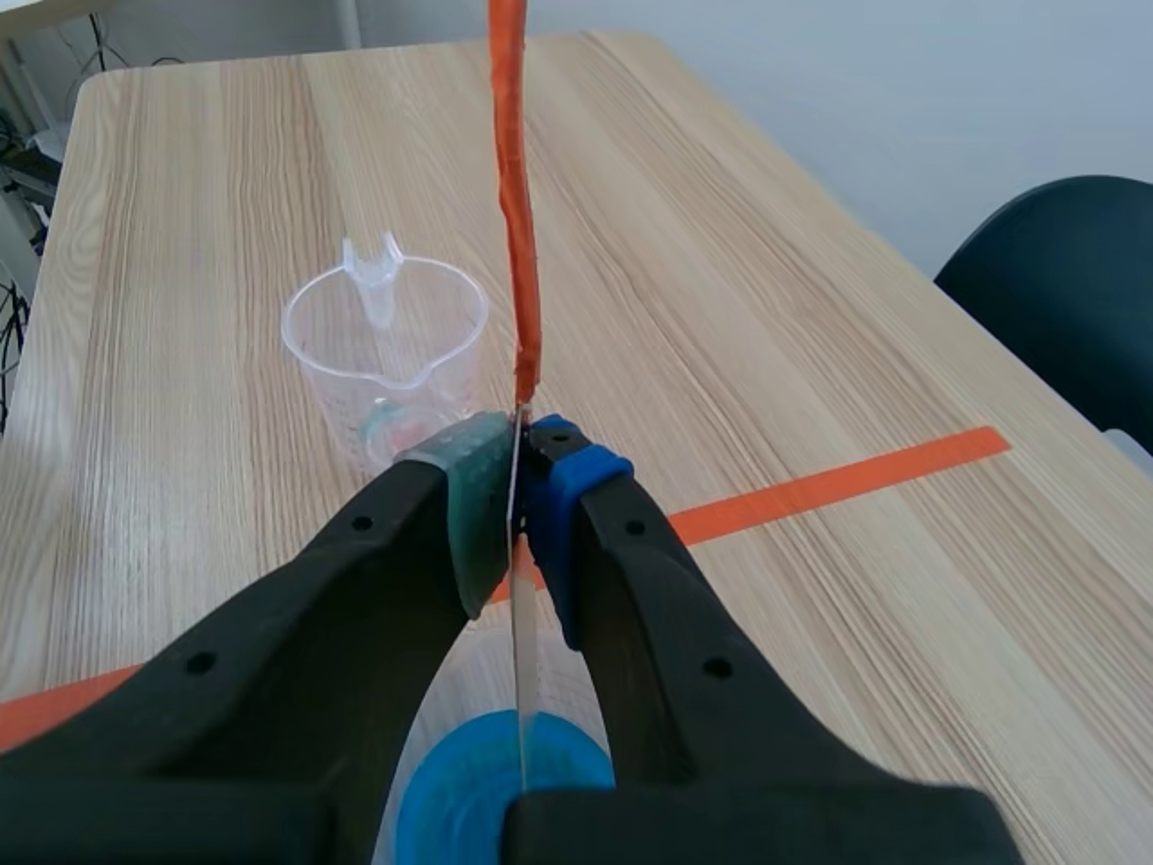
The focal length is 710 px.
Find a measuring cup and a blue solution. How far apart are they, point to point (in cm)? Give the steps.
Measuring cup: at (382, 332), depth: about 38.3 cm
Blue solution: at (462, 788), depth: about 26.2 cm
Gap in the image plane: about 19.8 cm
Depth gap = 38.3 - 26.2 = 12.1 cm
Straight-line distance = sqrt(gap in the image plane^2 + depth gap^2) = sqrt(19.8^2 + 12.1^2) = 23.2 cm
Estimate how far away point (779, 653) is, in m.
0.32
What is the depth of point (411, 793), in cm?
26.0
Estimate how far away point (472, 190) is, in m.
0.58
